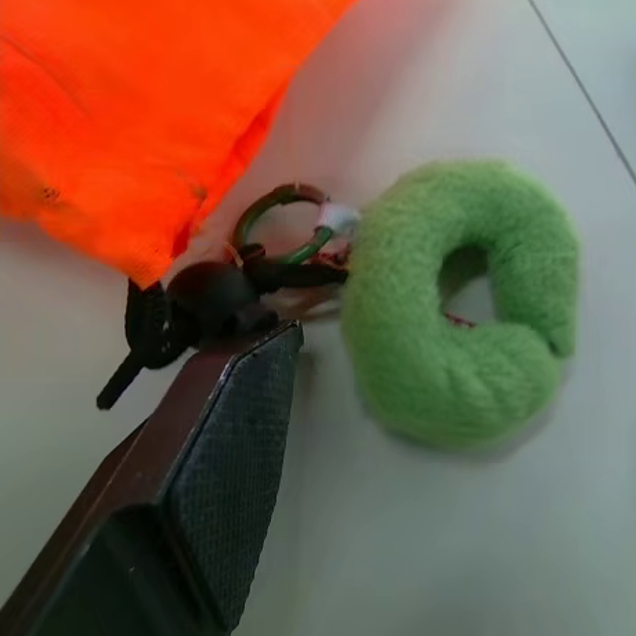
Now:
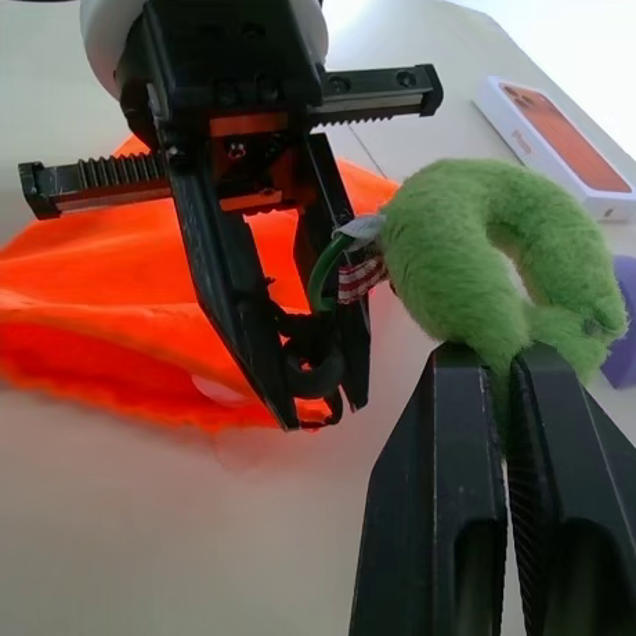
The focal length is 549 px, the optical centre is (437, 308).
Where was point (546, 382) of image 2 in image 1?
on the gripper
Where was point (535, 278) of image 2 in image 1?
on the gripper
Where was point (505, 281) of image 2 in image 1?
moved
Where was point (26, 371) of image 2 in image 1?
out of view
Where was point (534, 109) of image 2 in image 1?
out of view
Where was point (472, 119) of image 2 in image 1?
out of view
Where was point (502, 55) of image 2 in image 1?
out of view
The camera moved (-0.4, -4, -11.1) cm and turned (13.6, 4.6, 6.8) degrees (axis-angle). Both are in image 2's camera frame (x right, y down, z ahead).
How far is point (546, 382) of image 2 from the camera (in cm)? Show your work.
Same point in image 1: it moves with the camera, so can't triangulate
Estimated depth ≈ 7.5 cm
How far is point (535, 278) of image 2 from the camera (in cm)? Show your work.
Same point in image 1: it moves with the camera, so can't triangulate
Estimated depth ≈ 10.7 cm
